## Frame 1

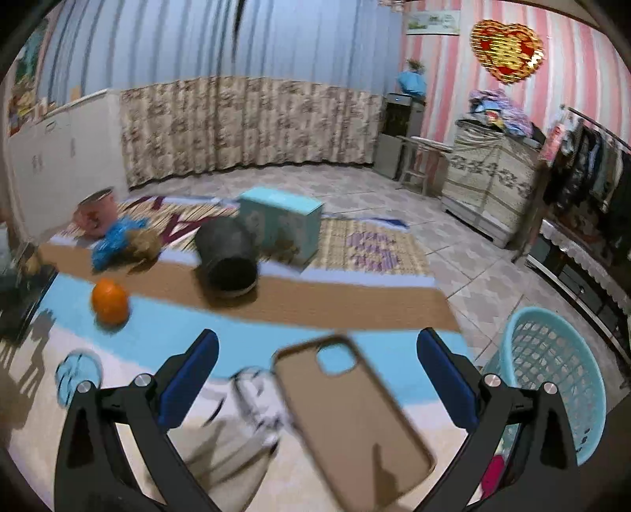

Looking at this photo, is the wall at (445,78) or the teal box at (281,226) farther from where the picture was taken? the wall
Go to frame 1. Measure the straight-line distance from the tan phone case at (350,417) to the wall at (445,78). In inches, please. 119.5 inches
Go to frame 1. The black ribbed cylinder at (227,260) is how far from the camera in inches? 8.7 inches
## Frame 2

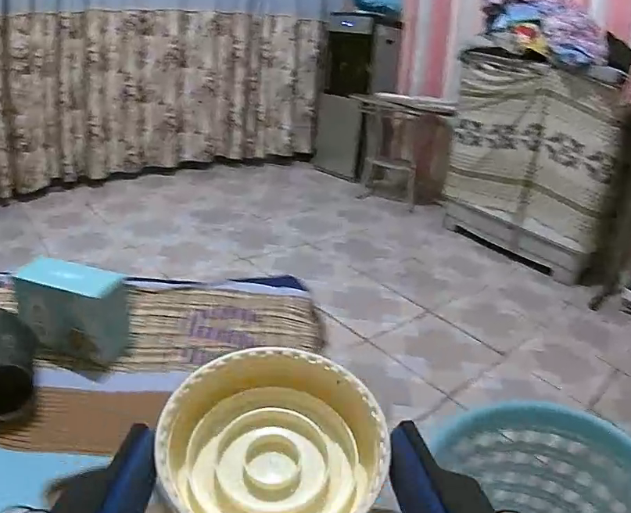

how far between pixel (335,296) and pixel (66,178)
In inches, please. 66.1 inches
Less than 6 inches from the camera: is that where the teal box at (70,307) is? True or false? false
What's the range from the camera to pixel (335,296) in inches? 62.0 inches
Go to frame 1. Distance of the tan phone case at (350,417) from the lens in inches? 6.1 inches
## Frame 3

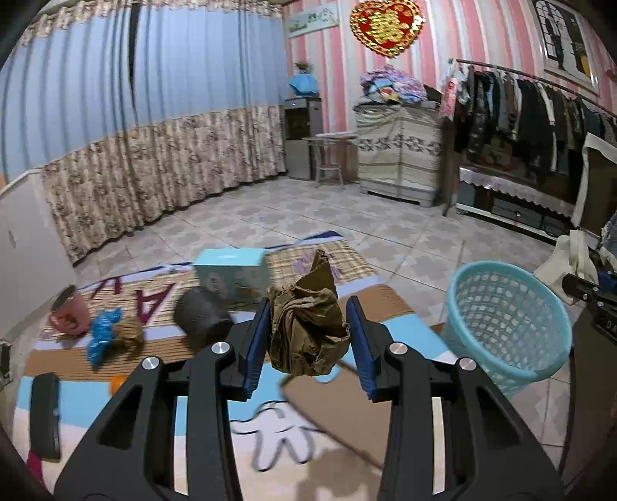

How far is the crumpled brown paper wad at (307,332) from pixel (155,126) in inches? 97.3 inches
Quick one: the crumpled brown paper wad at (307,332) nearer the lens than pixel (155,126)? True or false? true
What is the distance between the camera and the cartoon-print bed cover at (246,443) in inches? 6.4 inches
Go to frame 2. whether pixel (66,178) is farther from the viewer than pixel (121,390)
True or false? true
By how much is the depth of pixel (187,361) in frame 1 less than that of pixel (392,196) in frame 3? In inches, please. 78.7 inches
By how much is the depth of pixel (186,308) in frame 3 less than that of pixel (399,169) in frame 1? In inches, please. 90.3 inches
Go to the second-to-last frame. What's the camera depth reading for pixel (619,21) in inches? 70.5 inches
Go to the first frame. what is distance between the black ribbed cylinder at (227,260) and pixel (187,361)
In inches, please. 6.0 inches
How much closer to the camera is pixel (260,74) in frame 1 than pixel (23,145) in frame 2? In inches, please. 11.0 inches
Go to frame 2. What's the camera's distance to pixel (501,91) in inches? 75.5 inches
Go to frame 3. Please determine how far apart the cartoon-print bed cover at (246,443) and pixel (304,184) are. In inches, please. 105.7 inches
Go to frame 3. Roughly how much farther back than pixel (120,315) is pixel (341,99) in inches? 83.9 inches
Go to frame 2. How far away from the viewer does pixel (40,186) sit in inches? 86.2 inches
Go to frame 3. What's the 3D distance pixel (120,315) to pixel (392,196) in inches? 85.5 inches
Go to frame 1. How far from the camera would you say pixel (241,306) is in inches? 9.4 inches
